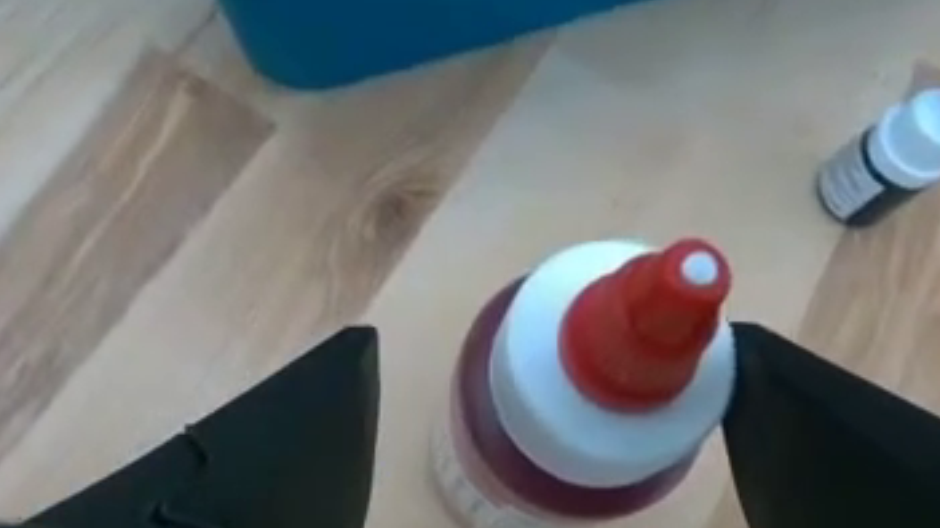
<question>To make 'the white cap at (927, 132) is ___ the camera than the red-capped food coloring bottle at (593, 379)' true, which would you put in the blank, closer to or farther from?</question>
<answer>farther from</answer>
<question>Consider two claims. First: the white cap at (927, 132) is farther from the lens than the red-capped food coloring bottle at (593, 379). Second: the red-capped food coloring bottle at (593, 379) is farther from the lens than the white cap at (927, 132). Which one is correct, the first claim or the second claim?</question>
<answer>the first claim</answer>
<question>If the red-capped food coloring bottle at (593, 379) and the white cap at (927, 132) swapped places, would the red-capped food coloring bottle at (593, 379) end up farther left in the picture?</question>
<answer>no</answer>
